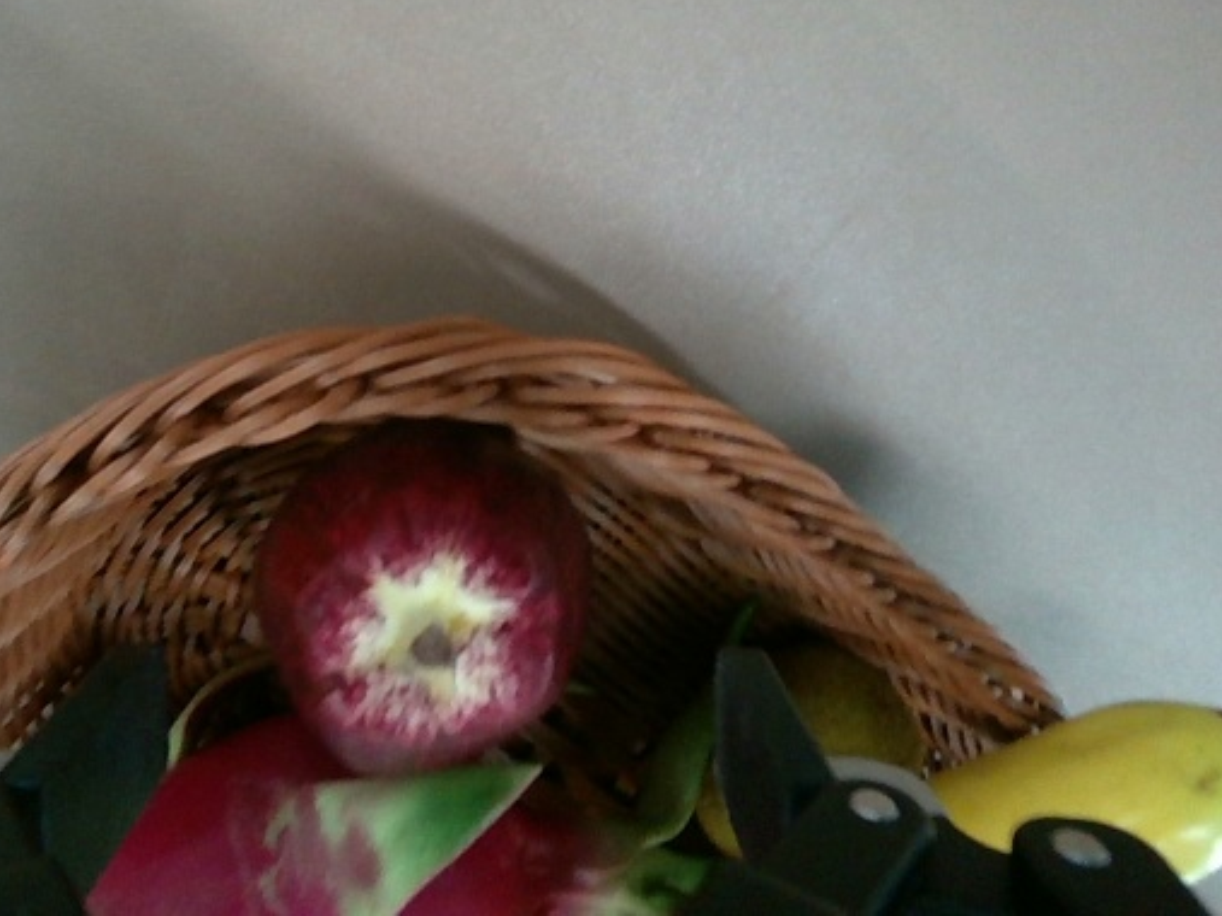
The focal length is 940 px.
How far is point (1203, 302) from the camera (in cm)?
26.2
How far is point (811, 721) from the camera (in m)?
0.244
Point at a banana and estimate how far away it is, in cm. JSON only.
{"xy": [1170, 772], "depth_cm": 19.8}
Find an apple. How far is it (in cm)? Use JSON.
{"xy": [425, 553], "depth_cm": 16.2}
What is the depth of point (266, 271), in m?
0.222
